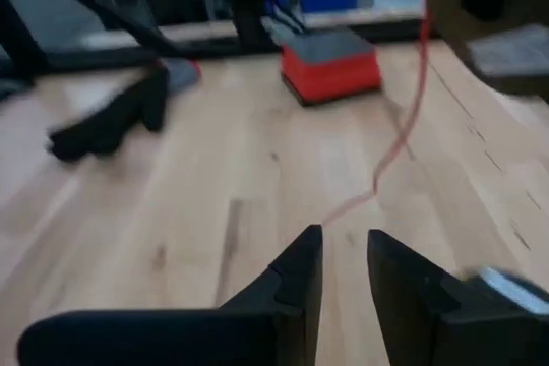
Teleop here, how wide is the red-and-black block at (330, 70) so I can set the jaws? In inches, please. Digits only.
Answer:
5.1
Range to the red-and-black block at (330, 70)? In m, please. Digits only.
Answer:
0.390
